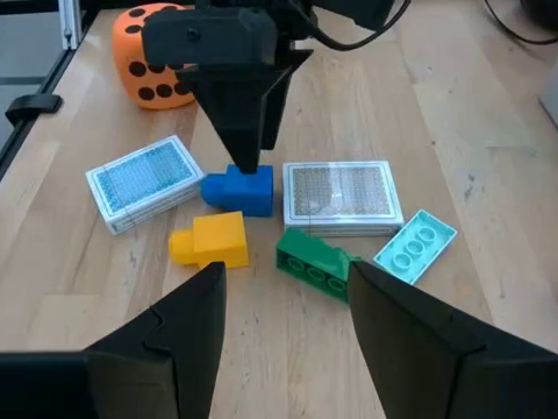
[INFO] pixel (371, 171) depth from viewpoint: 12.7 inches
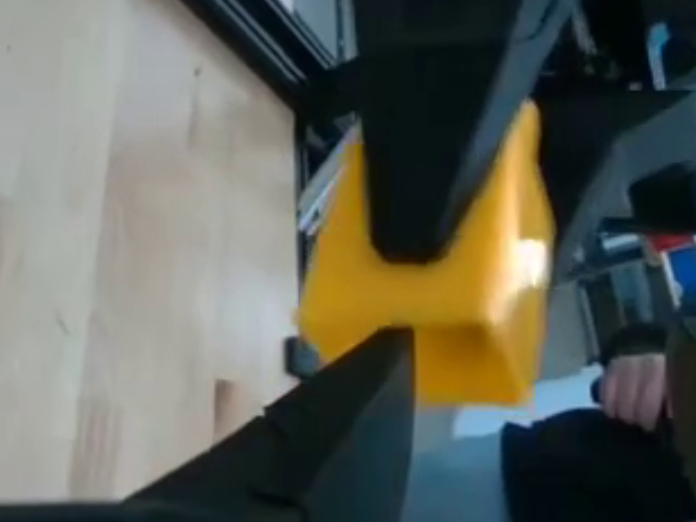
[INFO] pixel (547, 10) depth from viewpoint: 4.5 inches
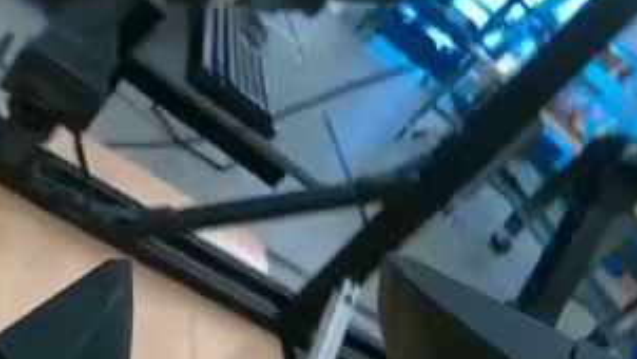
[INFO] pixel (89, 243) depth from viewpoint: 25.2 inches
